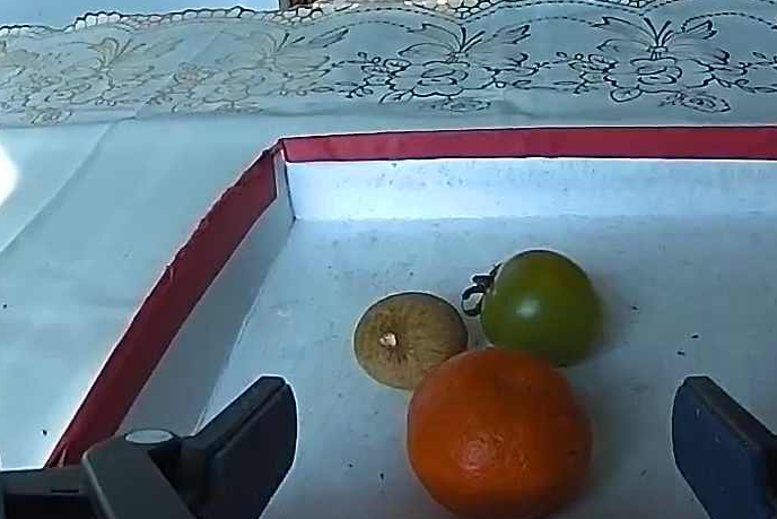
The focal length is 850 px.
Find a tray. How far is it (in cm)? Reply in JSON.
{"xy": [710, 240], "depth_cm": 30.3}
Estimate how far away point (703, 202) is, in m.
0.318
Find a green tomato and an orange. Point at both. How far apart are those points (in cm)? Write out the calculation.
Green tomato: pixel (541, 306), depth ≈ 23.5 cm
Orange: pixel (497, 429), depth ≈ 18.2 cm
Offset in the image plane ≈ 2.4 cm
Depth offset = 23.5 - 18.2 = 5.3 cm
Straight-line distance = √(offset in the image plane² + depth offset²) = √(2.4² + 5.3²) = 5.8 cm
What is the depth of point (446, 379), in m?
0.193
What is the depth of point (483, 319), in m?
0.242
